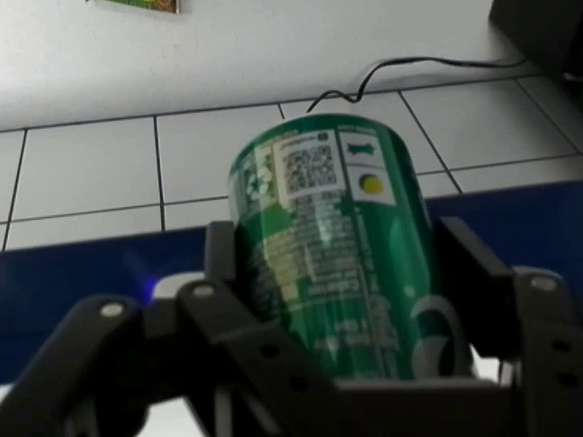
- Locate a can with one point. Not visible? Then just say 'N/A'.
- (x=323, y=259)
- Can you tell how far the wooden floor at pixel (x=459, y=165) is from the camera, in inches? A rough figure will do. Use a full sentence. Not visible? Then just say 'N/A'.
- N/A
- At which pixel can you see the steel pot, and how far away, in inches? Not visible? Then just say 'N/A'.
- N/A
